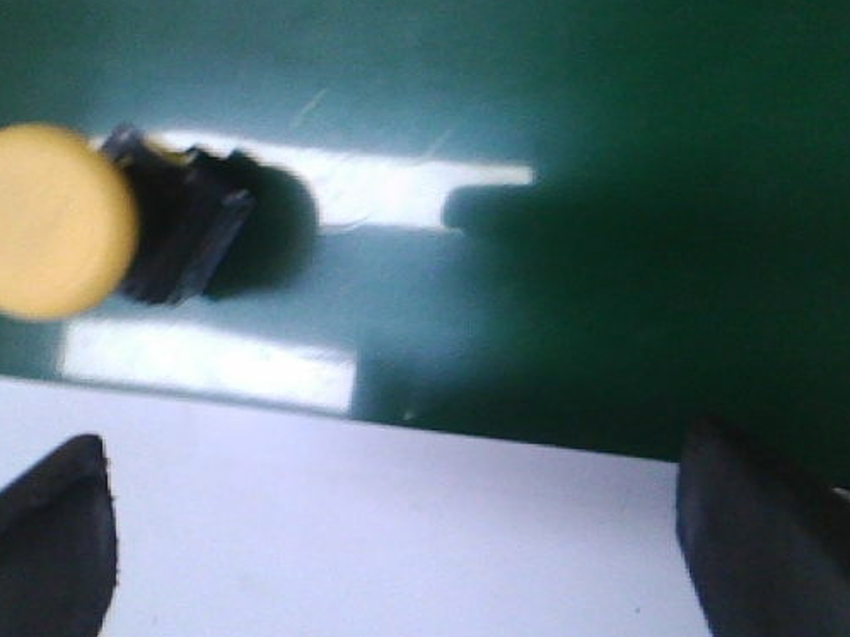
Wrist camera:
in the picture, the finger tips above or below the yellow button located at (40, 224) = below
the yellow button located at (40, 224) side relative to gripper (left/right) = left
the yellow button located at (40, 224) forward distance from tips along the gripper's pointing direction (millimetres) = 65
